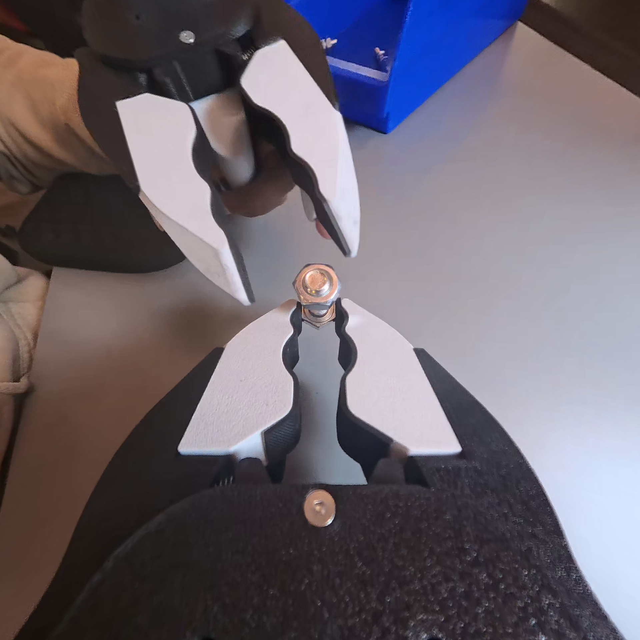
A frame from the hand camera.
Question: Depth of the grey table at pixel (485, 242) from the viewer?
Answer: 0.201 m

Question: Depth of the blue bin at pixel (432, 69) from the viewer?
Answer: 0.251 m

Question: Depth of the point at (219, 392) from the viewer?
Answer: 0.078 m

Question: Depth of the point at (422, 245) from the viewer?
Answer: 0.207 m

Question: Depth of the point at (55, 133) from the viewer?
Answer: 0.233 m

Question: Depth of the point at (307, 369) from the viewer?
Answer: 0.177 m

